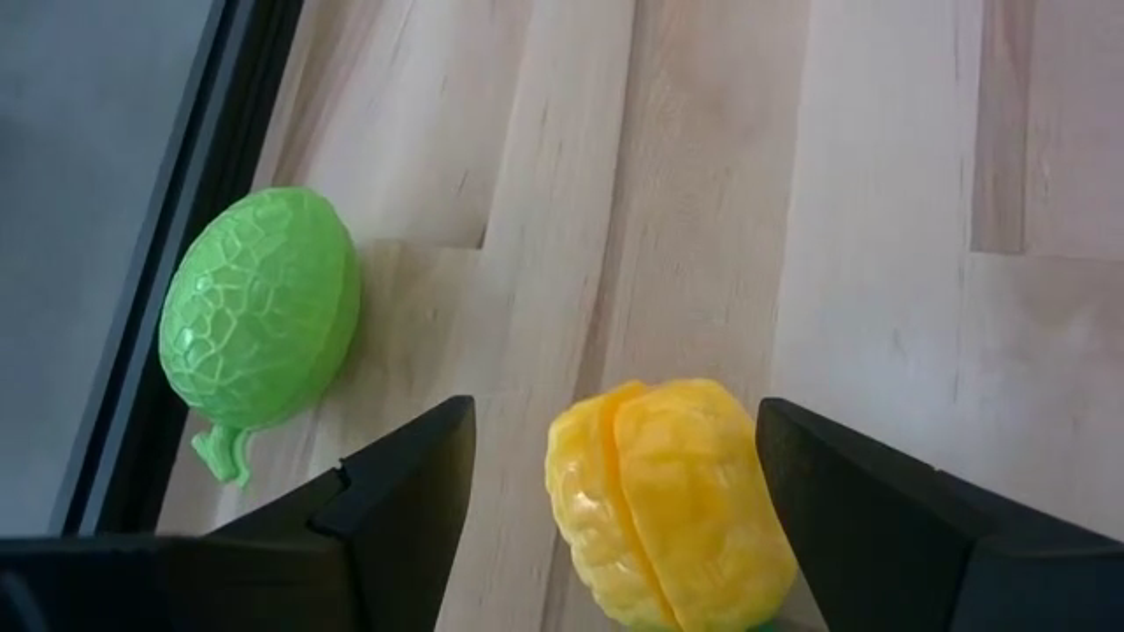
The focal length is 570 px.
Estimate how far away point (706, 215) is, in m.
0.162
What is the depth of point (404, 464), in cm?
7.5
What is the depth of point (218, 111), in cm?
19.5
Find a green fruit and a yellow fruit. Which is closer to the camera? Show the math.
Green fruit: pixel (259, 316), depth: about 14.2 cm
Yellow fruit: pixel (685, 562), depth: about 10.9 cm
Comparison: 10.9 < 14.2
Closer to the camera: yellow fruit
